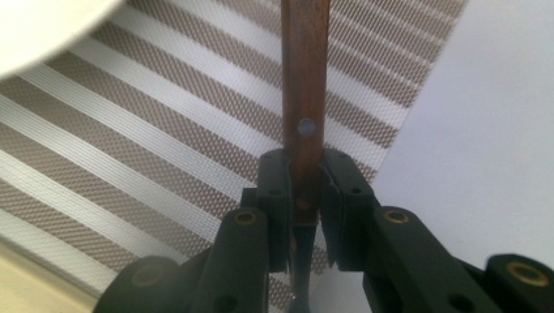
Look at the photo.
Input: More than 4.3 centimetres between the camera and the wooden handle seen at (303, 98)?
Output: yes
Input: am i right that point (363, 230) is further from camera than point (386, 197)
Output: no
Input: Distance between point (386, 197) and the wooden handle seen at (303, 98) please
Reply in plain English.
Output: Straight line: 8.0 centimetres.
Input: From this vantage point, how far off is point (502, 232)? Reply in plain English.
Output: Maybe 13.5 centimetres.
